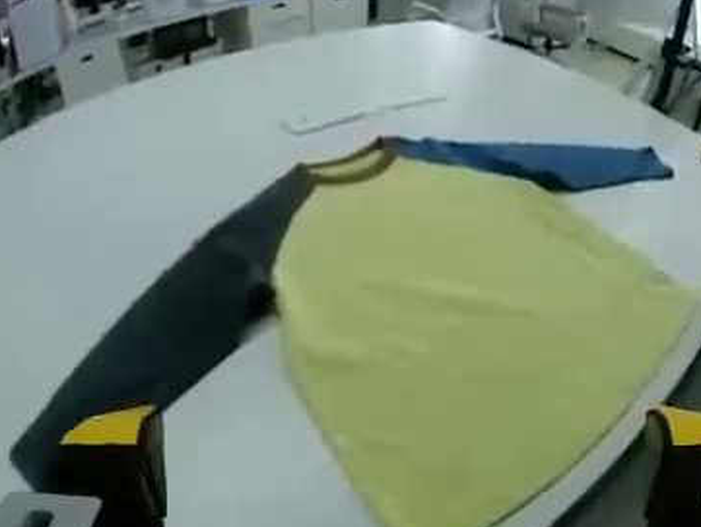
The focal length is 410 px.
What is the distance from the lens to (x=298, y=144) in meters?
0.575

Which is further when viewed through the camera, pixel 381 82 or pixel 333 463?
pixel 381 82

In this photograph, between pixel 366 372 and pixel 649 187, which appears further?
pixel 649 187

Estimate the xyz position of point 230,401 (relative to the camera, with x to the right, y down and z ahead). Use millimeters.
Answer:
(-94, 105, 293)

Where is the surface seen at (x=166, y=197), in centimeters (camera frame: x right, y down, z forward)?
(-24.6, -8.3, 50.0)

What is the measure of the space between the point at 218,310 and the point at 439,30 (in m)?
1.146

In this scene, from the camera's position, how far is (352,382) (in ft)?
0.977

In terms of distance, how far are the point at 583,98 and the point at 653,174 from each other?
12.09 inches

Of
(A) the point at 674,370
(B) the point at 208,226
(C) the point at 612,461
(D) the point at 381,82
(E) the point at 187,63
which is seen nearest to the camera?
(C) the point at 612,461

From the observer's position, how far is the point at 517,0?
283.3cm

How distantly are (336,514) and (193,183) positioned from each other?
0.440 metres

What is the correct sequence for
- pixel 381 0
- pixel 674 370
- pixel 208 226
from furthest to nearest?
pixel 381 0, pixel 208 226, pixel 674 370

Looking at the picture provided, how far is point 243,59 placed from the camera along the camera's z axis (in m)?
0.955

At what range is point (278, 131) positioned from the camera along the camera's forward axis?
613 mm

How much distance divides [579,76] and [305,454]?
990 millimetres

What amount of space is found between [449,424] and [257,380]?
147mm

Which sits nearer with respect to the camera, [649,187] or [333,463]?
[333,463]

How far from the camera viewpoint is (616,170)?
0.491m

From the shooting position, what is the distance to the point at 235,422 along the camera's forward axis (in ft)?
0.916

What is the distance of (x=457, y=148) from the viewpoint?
1.756 feet

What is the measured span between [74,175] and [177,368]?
1.582ft

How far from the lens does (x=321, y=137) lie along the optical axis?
58.8cm

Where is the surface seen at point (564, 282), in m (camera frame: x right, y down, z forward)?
(0.201, 0.021, 0.352)
